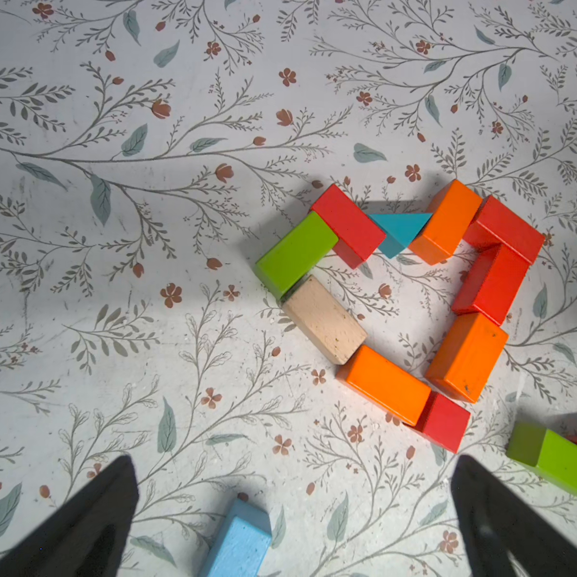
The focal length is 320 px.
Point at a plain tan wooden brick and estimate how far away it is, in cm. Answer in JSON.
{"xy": [313, 309], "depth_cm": 23.4}
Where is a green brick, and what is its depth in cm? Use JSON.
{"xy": [544, 451], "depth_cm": 23.9}
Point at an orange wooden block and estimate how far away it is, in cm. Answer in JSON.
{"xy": [371, 375], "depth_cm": 23.1}
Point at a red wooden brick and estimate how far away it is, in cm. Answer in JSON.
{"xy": [361, 237], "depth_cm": 25.0}
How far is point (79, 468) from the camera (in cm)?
22.0
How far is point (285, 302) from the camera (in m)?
0.234
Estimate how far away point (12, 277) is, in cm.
23.5
